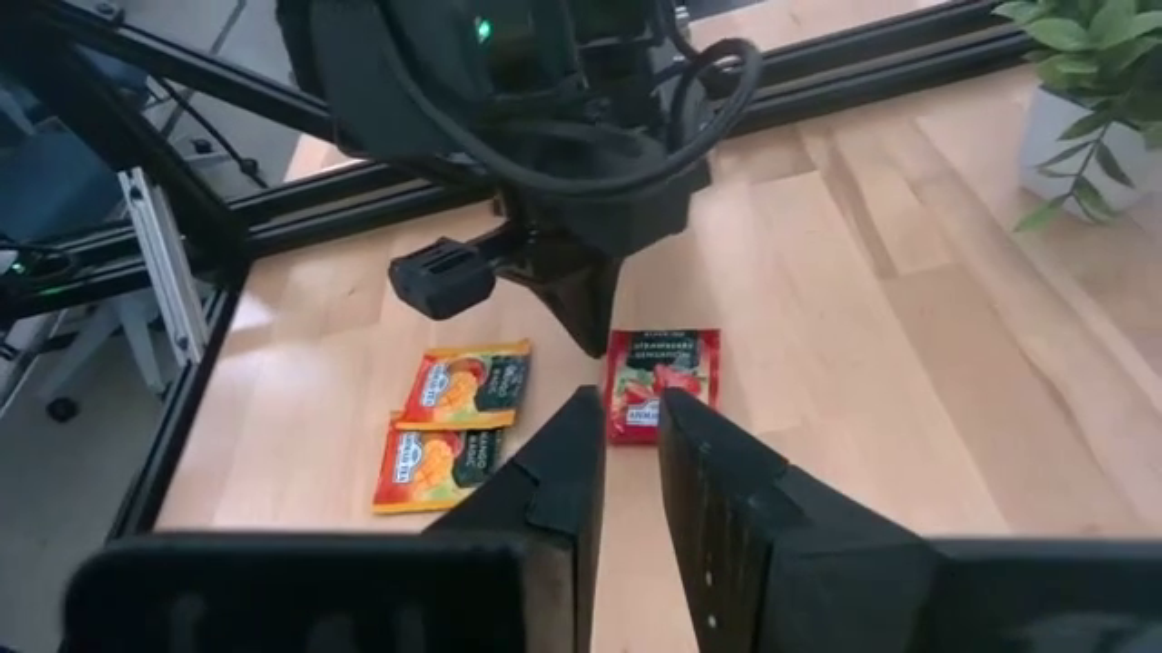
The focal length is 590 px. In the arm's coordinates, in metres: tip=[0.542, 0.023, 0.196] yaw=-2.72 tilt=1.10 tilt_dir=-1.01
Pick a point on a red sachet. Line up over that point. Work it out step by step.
Red sachet: pixel (656, 360)
Where the gripper would land: below the image
Error right in the image ≈ -0.016 m
Error up in the image ≈ 0.156 m
Image right, in the arm's axes = (cos(yaw), sin(yaw)) = (cos(-2.72), sin(-2.72)) = (-0.912, -0.409)
Image up, in the arm's axes = (-sin(yaw), cos(yaw)) = (0.409, -0.912)
Move = error right · image right + error up · image up = -0.016 · (-0.912, -0.409) + 0.156 · (0.409, -0.912) = (0.078, -0.136) m
Goal = tip + move = (0.542, 0.023) + (0.078, -0.136) = (0.620, -0.113) m
Length of the move = √(0.078² + (-0.136)²) = 0.157 m
Already lined up (within 0.02 m)? 0.157 ≥ 0.02, so no
